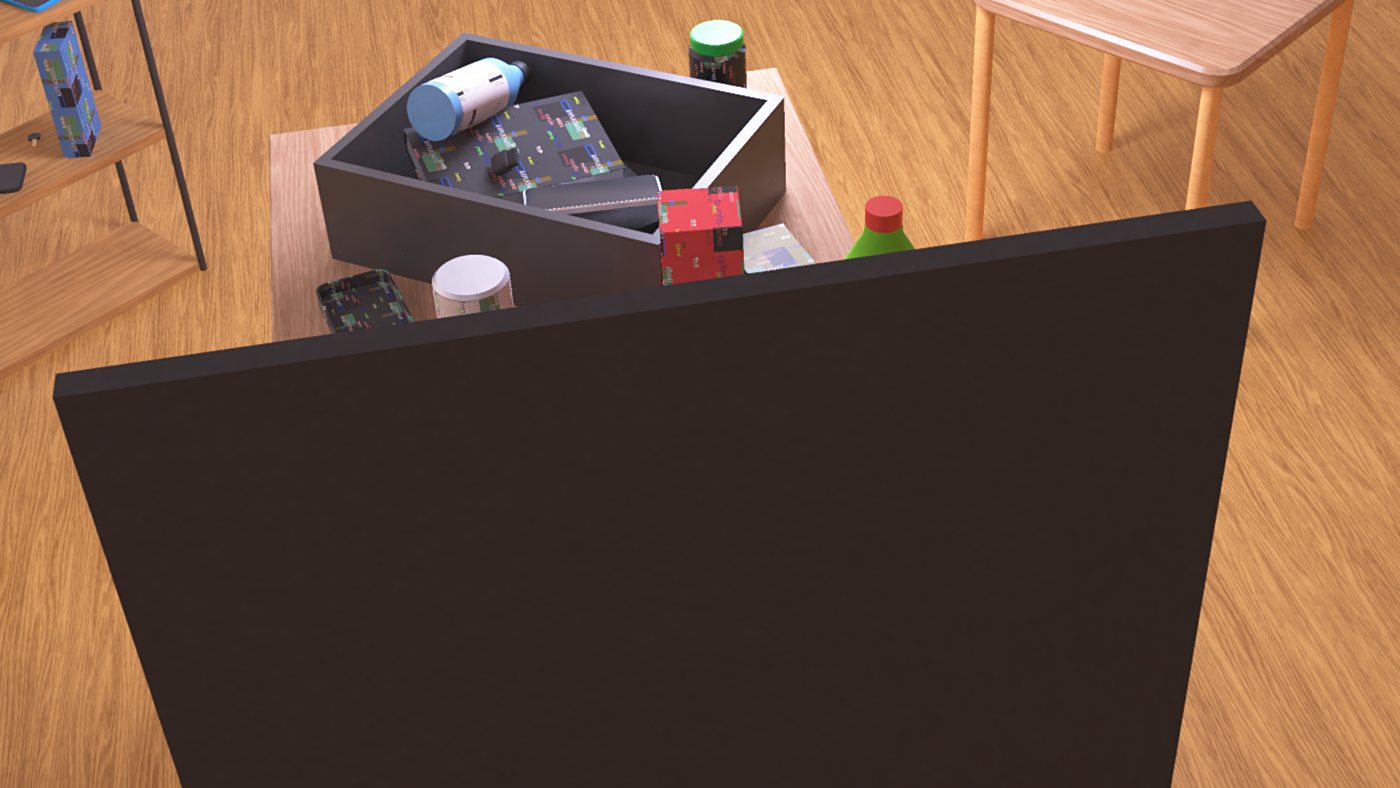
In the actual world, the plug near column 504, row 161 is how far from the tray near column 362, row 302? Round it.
0.2 m

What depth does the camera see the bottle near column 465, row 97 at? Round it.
2.0 m

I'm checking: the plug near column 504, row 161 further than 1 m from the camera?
Yes

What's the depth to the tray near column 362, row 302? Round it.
2.0 m

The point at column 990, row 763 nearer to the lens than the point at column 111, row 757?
Yes

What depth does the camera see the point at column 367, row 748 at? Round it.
1.1 m

